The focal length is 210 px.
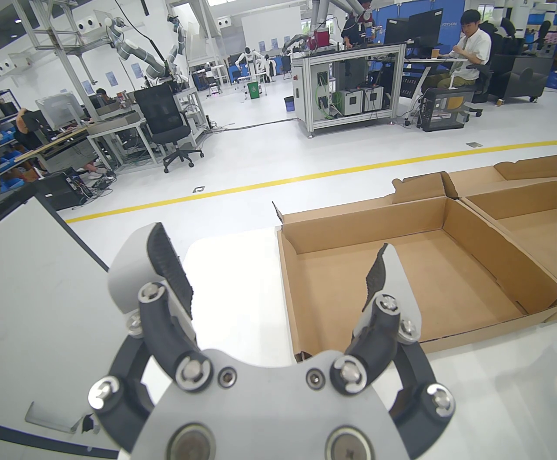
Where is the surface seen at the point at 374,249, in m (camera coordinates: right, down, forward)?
(0.193, 0.031, 0.384)

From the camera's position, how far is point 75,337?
0.410m

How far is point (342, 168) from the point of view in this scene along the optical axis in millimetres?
2065

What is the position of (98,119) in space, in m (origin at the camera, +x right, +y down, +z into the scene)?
(-2.726, -1.793, 3.097)

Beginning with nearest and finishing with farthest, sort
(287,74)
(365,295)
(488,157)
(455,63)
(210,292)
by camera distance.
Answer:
(365,295)
(210,292)
(488,157)
(455,63)
(287,74)

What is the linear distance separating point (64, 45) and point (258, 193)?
3762mm

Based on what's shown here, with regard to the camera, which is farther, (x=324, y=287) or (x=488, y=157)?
(x=488, y=157)

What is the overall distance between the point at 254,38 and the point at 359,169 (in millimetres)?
5366

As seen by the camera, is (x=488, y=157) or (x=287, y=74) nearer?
(x=488, y=157)

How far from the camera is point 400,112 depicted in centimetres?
289.1

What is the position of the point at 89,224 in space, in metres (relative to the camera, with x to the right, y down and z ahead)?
(-1.945, -0.089, 2.143)

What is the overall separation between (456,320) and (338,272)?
170mm

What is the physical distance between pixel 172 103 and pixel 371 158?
256.8 centimetres

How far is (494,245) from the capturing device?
0.287 meters

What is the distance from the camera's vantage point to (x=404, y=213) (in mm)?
378

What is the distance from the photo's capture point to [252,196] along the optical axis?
195.2 centimetres

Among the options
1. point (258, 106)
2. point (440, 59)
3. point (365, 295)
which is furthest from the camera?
point (258, 106)

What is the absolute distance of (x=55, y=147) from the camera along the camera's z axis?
2.690m

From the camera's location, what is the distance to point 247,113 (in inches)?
169.34

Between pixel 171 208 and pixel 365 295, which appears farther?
pixel 171 208

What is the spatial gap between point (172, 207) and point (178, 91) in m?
2.219

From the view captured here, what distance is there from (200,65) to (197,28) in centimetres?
80.5

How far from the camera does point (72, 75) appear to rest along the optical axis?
9.177 ft
